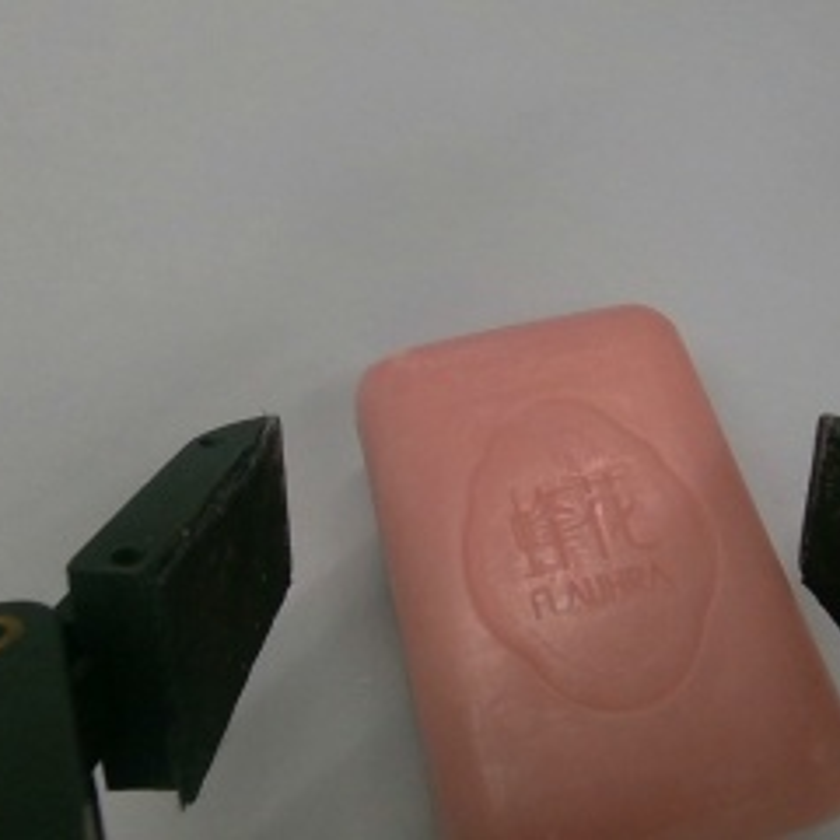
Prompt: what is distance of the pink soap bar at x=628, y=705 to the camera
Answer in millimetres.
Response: 92 millimetres

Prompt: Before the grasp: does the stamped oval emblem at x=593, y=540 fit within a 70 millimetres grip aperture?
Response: yes

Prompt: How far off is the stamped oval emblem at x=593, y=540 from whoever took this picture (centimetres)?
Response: 10.1 centimetres

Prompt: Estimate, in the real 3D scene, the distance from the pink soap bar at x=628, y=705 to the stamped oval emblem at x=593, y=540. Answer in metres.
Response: 0.021 metres

